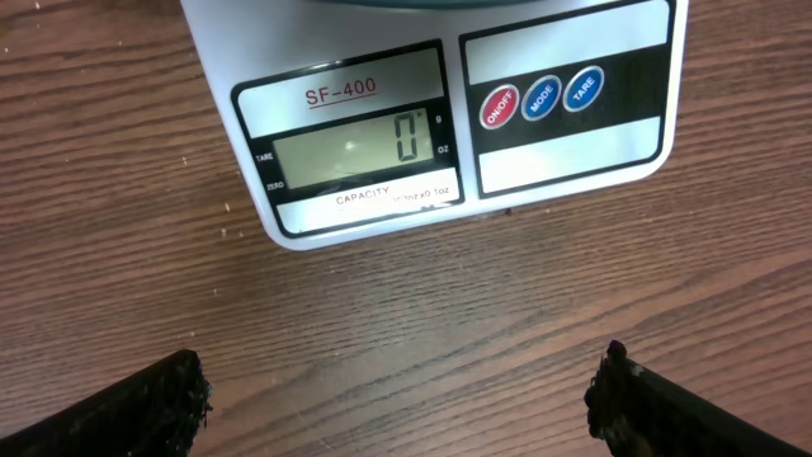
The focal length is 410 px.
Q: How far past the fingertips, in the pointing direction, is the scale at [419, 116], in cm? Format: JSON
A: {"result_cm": 6.9}
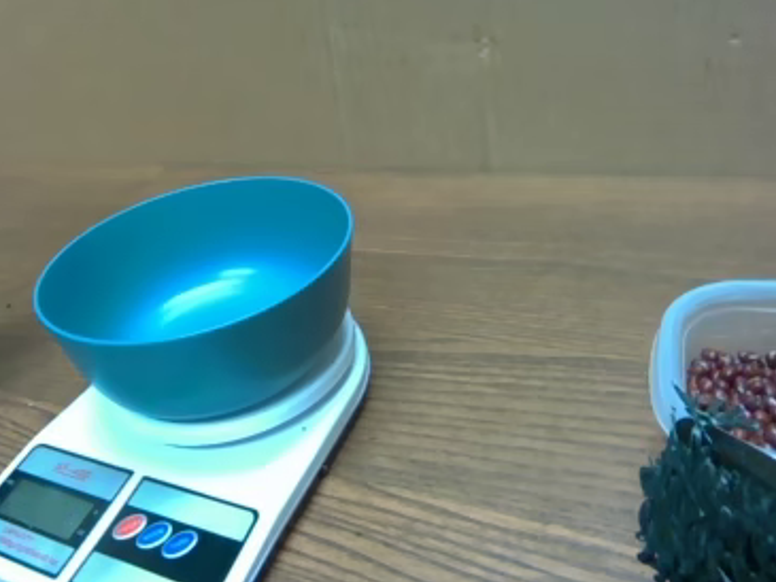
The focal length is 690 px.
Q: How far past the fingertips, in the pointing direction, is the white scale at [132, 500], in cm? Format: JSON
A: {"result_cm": 15.9}
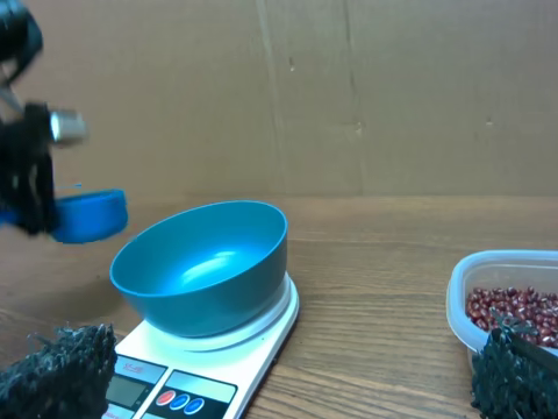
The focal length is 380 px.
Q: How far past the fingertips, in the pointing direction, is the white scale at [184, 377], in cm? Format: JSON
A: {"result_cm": 15.3}
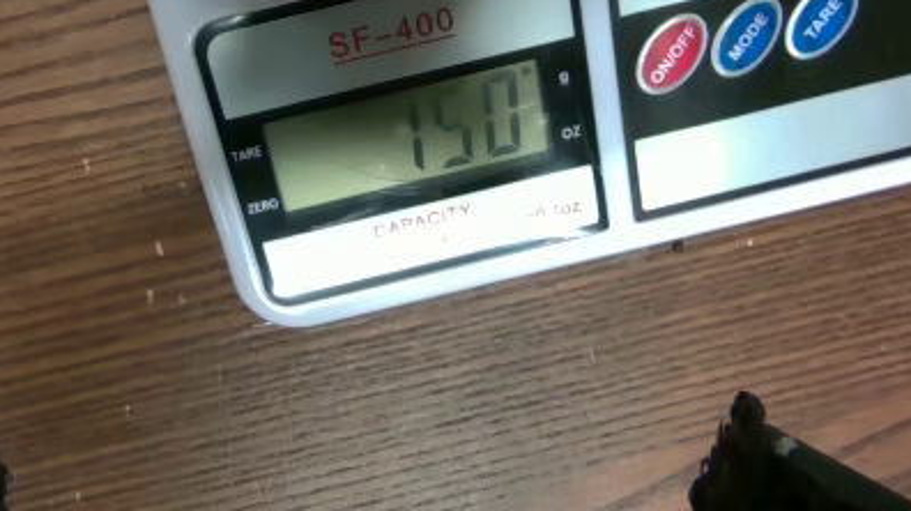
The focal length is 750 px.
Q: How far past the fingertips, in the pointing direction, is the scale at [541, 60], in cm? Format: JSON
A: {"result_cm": 6.3}
